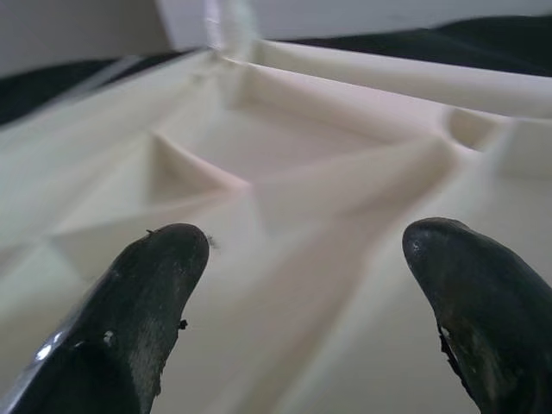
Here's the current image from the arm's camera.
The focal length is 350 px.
**Question:** What's the distance to the spot at 459,325 from the camera position?
A. 7.1 centimeters
B. 12.7 centimeters
**Answer:** A

**Question:** Relative to the camera, is the spot at 107,308 farther off than the spot at 166,233?
A. No
B. Yes
**Answer:** A

**Question:** What's the depth of the spot at 522,279 in this frame?
A. 6.6 centimeters
B. 3.7 centimeters
C. 11.8 centimeters
**Answer:** A

